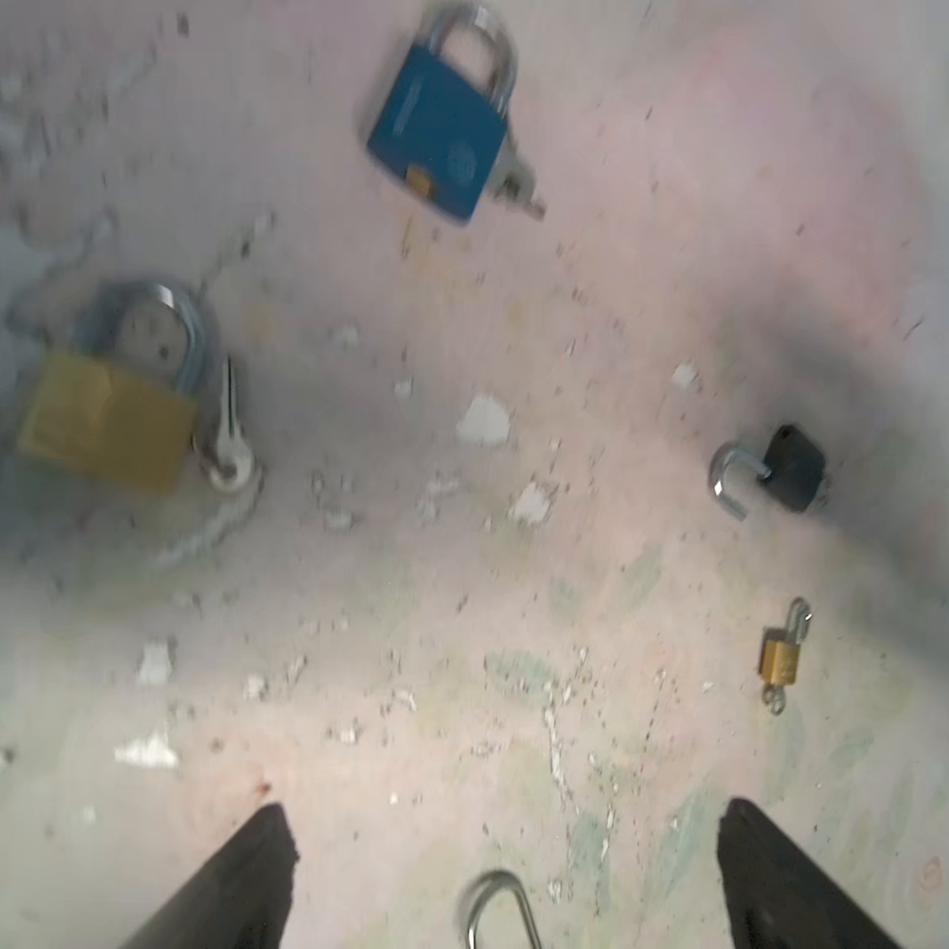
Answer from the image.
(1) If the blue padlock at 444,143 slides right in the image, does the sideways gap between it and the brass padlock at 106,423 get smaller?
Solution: no
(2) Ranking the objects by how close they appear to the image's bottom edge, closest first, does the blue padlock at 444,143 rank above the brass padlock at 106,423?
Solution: no
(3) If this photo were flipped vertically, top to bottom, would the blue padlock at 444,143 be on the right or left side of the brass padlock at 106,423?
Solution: right
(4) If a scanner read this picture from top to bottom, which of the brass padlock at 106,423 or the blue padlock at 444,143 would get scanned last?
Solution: the brass padlock
